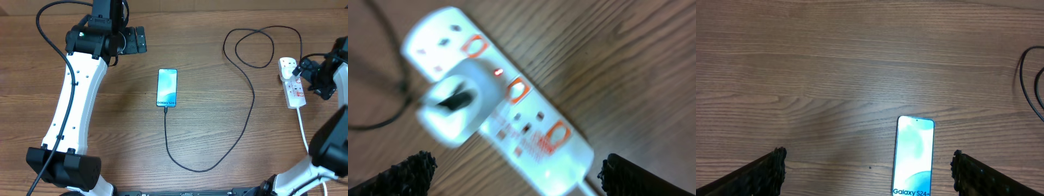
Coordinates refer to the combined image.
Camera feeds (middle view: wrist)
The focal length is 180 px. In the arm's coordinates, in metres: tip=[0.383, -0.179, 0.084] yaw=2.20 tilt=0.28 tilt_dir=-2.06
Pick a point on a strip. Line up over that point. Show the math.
Strip: at (535, 130)
Going straight down, the gripper lands at: (529, 123)
Offset right in the picture: about 0.005 m
Offset up in the picture: about -0.007 m
Picture right, in the arm's axes = (cos(yaw), sin(yaw)) = (cos(2.20), sin(2.20)) = (-0.589, 0.808)
Picture up, in the arm's axes = (-sin(yaw), cos(yaw)) = (-0.808, -0.589)
Move = offset right * picture right + offset up * picture up = 0.005 * (-0.589, 0.808) + (-0.007) * (-0.808, -0.589) = (0.003, 0.008) m
Goal = tip + move = (0.383, -0.179) + (0.003, 0.008) = (0.386, -0.171) m
Distance to move = sqrt(0.003^2 + 0.008^2) = 0.009 m
Lined up before moving (within 0.02 m)? 0.009 < 0.02, so yes
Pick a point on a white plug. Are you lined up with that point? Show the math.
White plug: at (454, 111)
Going straight down, the gripper lands at: (529, 123)
Offset right in the picture: about -0.050 m
Offset up in the picture: about 0.020 m
Picture right, in the arm's axes = (cos(yaw), sin(yaw)) = (cos(2.20), sin(2.20)) = (-0.589, 0.808)
Picture up, in the arm's axes = (-sin(yaw), cos(yaw)) = (-0.808, -0.589)
Move = offset right * picture right + offset up * picture up = -0.050 * (-0.589, 0.808) + 0.020 * (-0.808, -0.589) = (0.013, -0.052) m
Goal = tip + move = (0.383, -0.179) + (0.013, -0.052) = (0.396, -0.231) m
Distance to move = sqrt(0.013^2 + (-0.052)^2) = 0.054 m
Lined up (within 0.02 m)? 0.054 >= 0.02, so no
